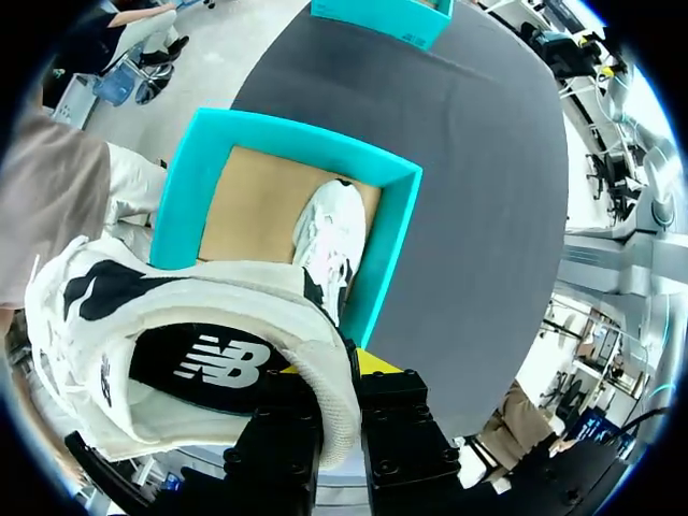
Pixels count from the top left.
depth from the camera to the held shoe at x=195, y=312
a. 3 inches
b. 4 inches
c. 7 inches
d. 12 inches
a. 3 inches
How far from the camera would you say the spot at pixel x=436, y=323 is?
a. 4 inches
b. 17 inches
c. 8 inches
b. 17 inches
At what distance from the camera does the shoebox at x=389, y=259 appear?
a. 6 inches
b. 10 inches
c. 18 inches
b. 10 inches
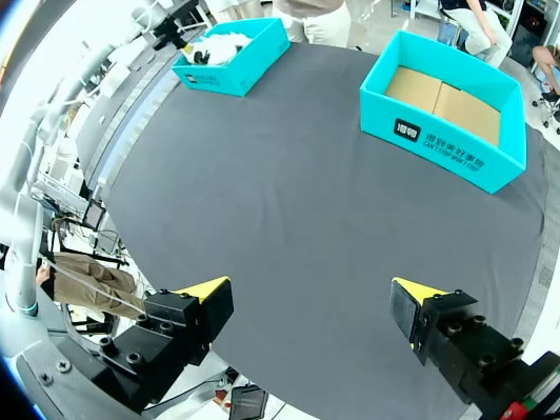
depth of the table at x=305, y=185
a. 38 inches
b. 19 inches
b. 19 inches
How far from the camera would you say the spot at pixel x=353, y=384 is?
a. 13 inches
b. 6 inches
a. 13 inches
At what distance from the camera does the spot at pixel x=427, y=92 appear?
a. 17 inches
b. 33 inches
a. 17 inches
